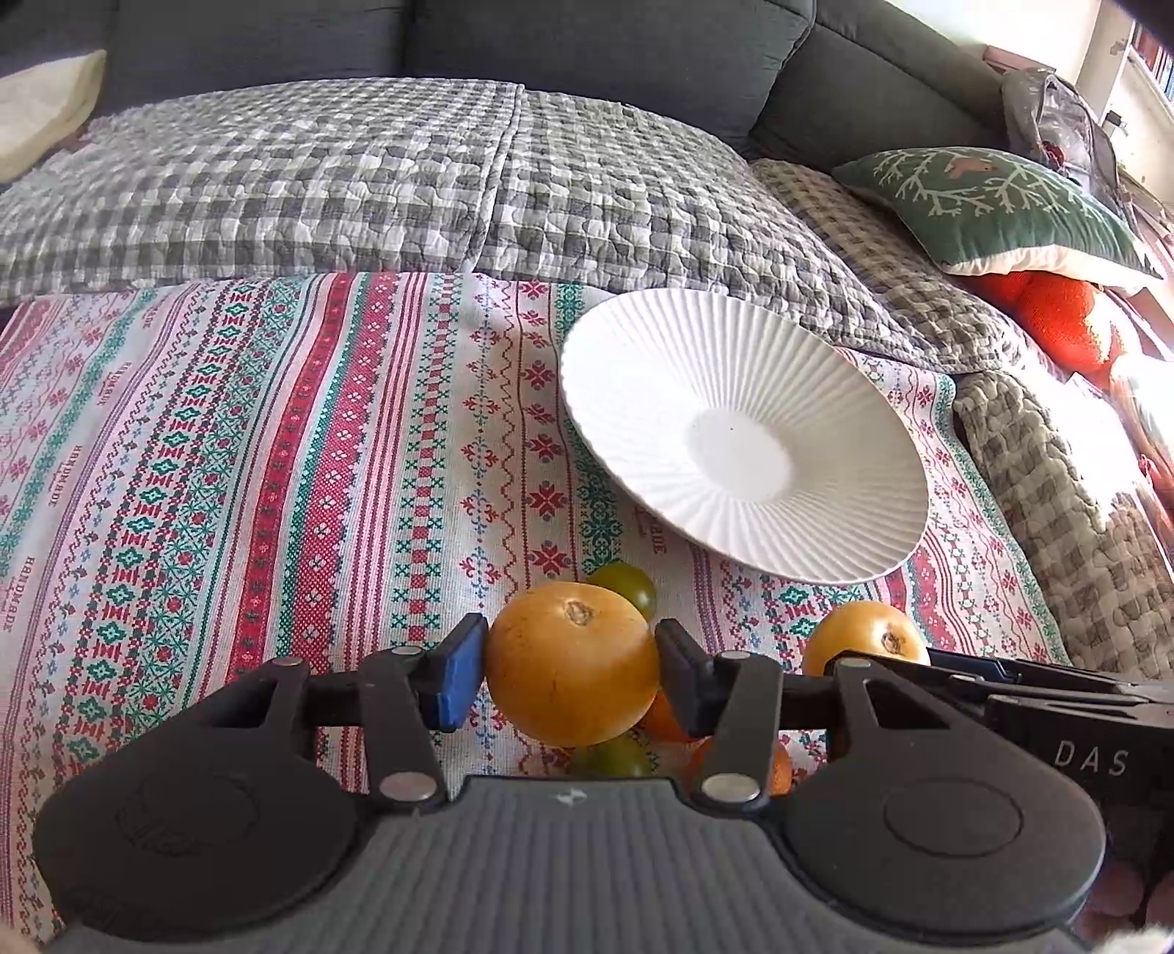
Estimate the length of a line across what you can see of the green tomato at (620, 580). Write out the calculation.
Physical span ≈ 2.6 cm
Opposite edges: (600, 568), (656, 602)
Span in pixels = √((656 - 600)² + (602 - 568)²) = 66 px
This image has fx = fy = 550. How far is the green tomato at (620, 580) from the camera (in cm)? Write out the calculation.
Distance from the camera = focal length × physical span / span in pixels = 550 × 2.6 / 66 = 21.7 cm
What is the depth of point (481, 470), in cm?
24.9
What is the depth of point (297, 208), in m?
0.297
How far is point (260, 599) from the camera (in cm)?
19.0
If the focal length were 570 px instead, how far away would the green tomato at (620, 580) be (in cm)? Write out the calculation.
Distance from the camera = focal length × physical span / span in pixels = 570 × 2.6 / 66 = 22.5 cm
